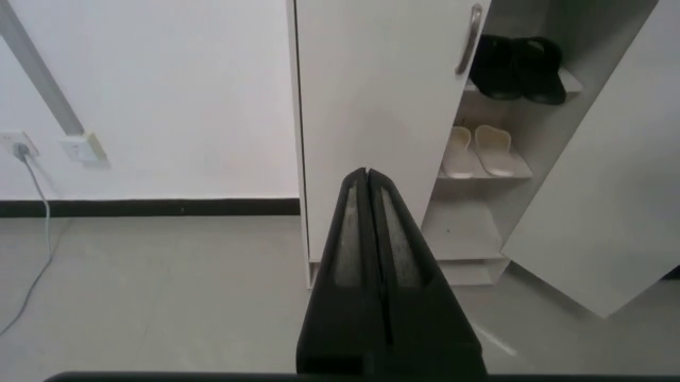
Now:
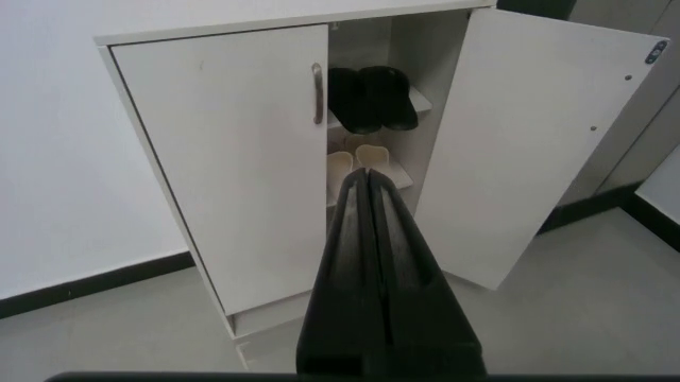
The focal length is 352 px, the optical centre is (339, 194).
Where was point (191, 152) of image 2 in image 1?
[337, 77]
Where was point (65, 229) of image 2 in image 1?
[195, 151]
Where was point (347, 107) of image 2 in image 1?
[487, 73]
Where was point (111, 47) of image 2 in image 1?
out of view
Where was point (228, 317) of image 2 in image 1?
[310, 265]
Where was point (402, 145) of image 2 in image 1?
[531, 132]
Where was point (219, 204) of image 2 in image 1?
[344, 139]
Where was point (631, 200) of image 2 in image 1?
out of view
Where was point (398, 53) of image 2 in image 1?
[551, 31]
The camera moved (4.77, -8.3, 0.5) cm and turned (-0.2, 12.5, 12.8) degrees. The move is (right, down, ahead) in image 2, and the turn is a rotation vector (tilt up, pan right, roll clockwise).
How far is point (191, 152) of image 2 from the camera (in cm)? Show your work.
Same point in image 1: (337, 77)
Lens distortion: small
Without the rotation = (337, 77) rotated by (0.2, -12.5, -12.8) degrees = (232, 84)
Shift in y = 84 - 152 = -68 px
Pixels from centre = 84 - 194 = -110 px
Depth = (focal length * move down - pixels from centre * move ahead) / shift = (352 * (-8.3) - (-110) * 0.5) / (-68) = (-2921.6 - (-55)) / (-68) = -2866.6 / (-68) = 42.2 cm
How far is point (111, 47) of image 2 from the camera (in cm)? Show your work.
Same point in image 1: out of view, so can't triangulate
Depth by eye: about 31.5 cm
